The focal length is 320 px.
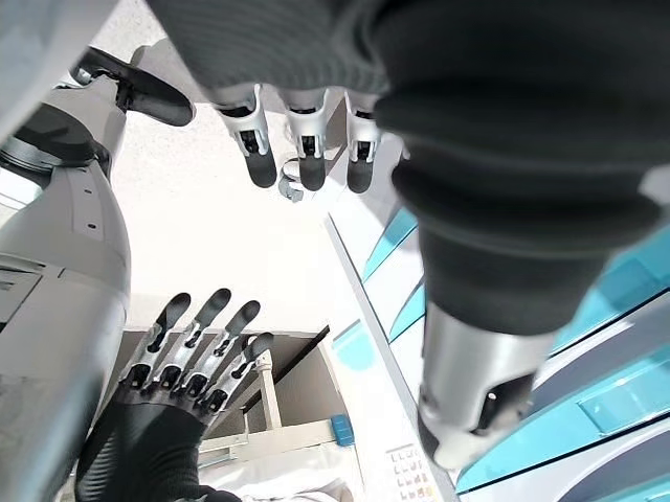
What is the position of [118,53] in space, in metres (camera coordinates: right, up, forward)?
(-0.363, 0.386, 0.562)

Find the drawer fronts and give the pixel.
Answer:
[628,283]

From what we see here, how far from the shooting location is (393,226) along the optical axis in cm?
50.9

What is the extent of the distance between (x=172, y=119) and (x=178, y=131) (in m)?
0.060

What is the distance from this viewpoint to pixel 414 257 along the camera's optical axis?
46.3 cm

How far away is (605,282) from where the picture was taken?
28.0 cm

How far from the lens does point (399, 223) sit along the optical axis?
496 mm

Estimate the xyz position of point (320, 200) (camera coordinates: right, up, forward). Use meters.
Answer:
(-0.019, 0.174, 0.724)

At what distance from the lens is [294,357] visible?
158.2 cm

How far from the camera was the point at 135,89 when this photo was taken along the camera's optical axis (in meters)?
0.549

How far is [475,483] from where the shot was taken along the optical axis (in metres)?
0.349

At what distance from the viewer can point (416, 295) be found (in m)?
0.450
